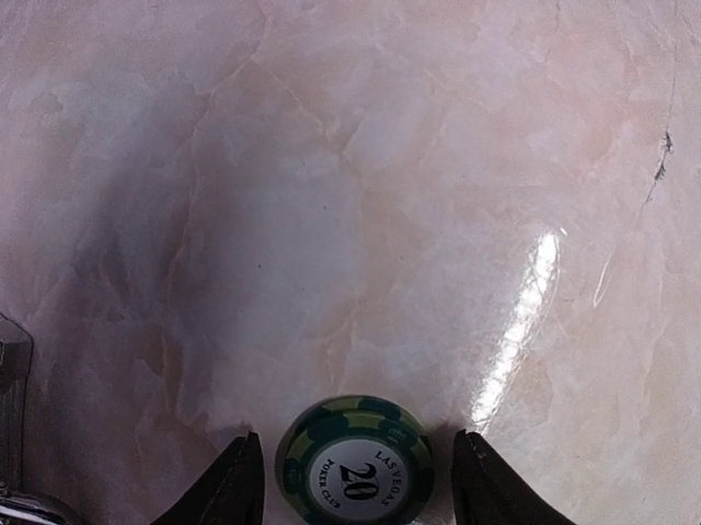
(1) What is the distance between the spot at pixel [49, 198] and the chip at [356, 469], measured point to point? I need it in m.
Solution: 0.131m.
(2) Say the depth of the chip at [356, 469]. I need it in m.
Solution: 0.088m.
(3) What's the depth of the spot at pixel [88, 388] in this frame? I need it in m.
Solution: 0.100m.
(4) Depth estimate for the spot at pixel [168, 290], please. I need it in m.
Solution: 0.101m.
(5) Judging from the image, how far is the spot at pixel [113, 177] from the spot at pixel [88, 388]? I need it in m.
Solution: 0.068m.
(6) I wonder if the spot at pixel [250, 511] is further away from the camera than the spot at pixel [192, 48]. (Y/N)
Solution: N.
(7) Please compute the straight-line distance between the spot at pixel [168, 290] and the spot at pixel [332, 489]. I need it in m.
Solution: 0.070m.
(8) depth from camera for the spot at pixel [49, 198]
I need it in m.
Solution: 0.105m.
